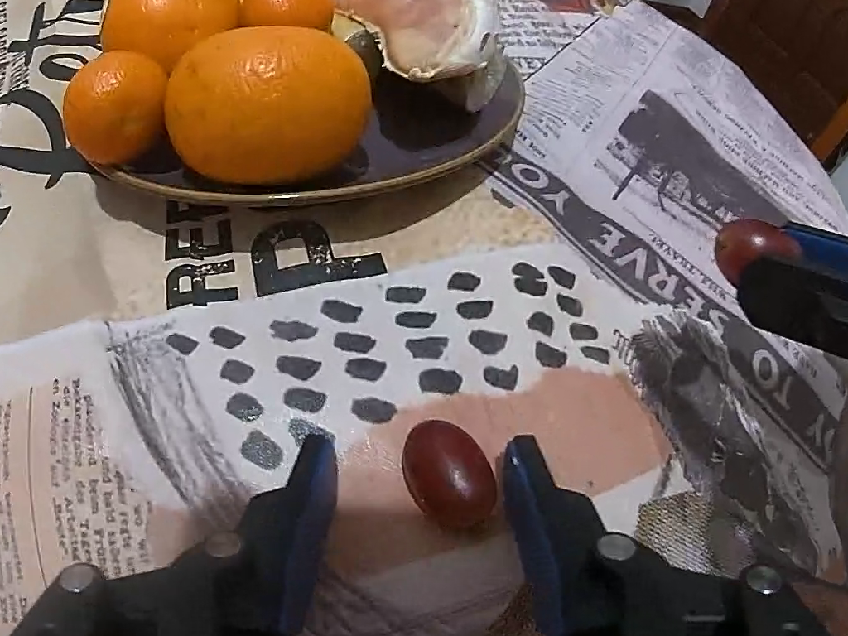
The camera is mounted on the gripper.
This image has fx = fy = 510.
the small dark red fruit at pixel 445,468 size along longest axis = 2.9 cm.
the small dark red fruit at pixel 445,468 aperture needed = 2.0 cm.
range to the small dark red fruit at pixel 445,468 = 11.7 cm.
